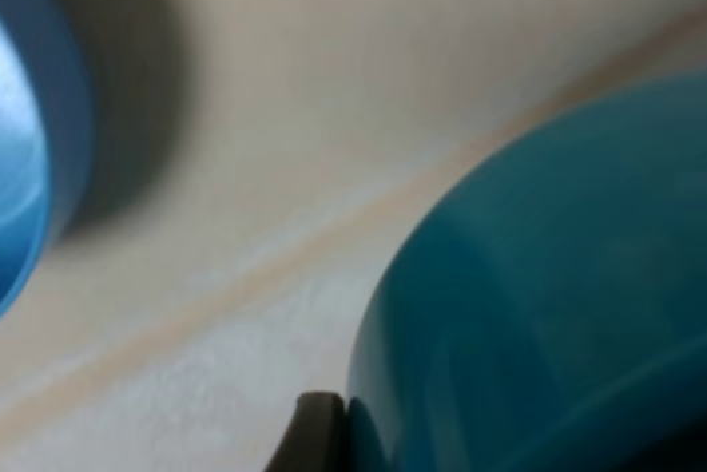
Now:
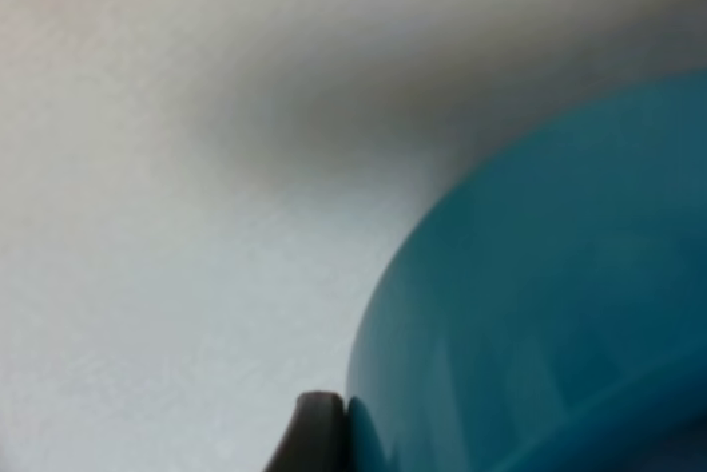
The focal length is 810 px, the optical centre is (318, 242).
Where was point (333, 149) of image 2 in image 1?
out of view
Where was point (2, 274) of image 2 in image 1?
out of view
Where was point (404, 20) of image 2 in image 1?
out of view
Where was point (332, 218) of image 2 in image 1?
out of view
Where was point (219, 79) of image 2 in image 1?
out of view
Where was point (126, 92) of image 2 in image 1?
out of view
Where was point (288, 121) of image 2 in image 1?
out of view
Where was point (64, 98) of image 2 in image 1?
out of view
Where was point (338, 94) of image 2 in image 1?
out of view
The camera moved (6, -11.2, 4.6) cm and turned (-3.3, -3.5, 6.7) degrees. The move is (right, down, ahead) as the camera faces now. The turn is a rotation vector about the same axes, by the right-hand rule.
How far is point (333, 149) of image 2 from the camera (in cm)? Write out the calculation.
Match in image 1: out of view, so can't triangulate
Depth ≈ 15.6 cm
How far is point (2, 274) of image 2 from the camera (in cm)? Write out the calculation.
Match in image 1: out of view, so can't triangulate
Depth ≈ 17.0 cm
